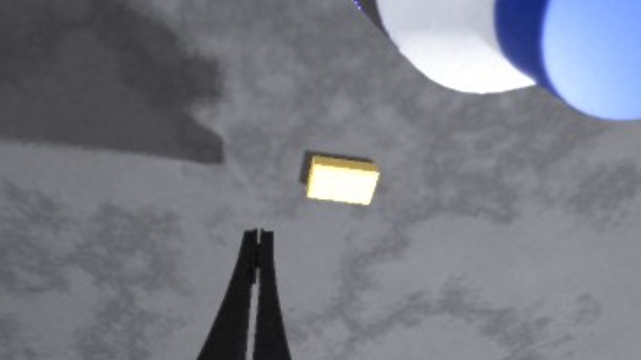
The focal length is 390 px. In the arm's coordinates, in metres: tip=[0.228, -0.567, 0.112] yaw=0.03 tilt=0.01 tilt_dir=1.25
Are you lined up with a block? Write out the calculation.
Block: pixel (341, 180)
Where the gripper would land: (265, 172)
Gap right in the picture ≈ 0.037 m
Gap up in the picture ≈ 0.003 m
Picture right, in the arm's axes = (cos(yaw), sin(yaw)) = (cos(0.03), sin(0.03)) = (1.000, 0.030)
Picture up, in the arm's axes = (-sin(yaw), cos(yaw)) = (-0.030, 1.000)
Move = gap right · picture right + gap up · picture up = 0.037 · (1.000, 0.030) + 0.003 · (-0.030, 1.000) = (0.037, 0.004) m
New position = tip + move = (0.228, -0.567) + (0.037, 0.004) = (0.265, -0.563) m
Distance to move = √(0.037² + 0.004²) = 0.037 m
Lined up (within 0.02 m)? 0.037 ≥ 0.02, so no
